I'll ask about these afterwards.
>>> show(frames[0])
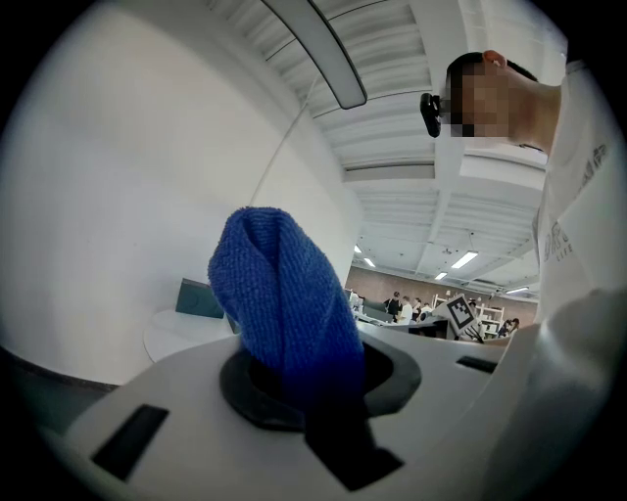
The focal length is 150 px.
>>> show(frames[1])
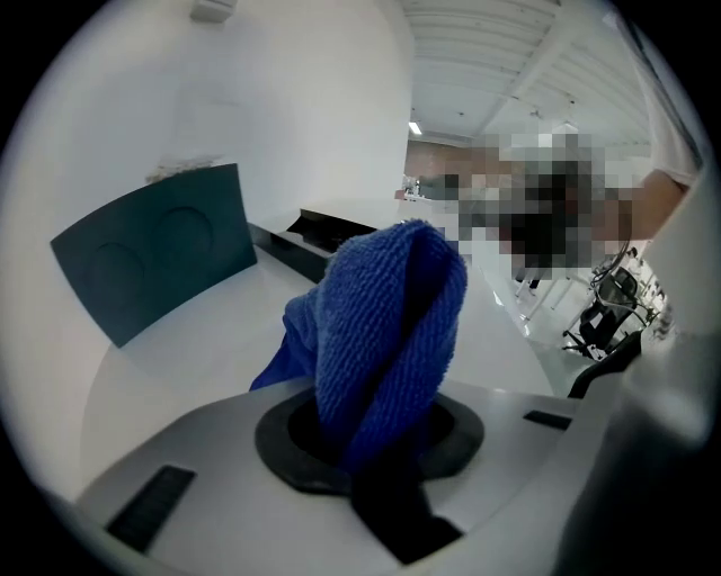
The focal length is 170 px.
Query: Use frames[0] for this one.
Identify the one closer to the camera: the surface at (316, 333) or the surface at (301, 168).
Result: the surface at (316, 333)
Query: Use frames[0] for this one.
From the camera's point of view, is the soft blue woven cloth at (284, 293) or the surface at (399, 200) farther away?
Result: the surface at (399, 200)
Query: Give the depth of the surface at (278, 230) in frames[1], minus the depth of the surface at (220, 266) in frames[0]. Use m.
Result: 0.30 meters
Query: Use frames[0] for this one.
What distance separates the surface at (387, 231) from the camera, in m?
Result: 2.92 meters
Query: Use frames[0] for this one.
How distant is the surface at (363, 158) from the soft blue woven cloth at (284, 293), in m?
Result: 1.88 meters
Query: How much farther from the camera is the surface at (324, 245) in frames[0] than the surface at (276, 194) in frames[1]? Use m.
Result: 1.24 meters
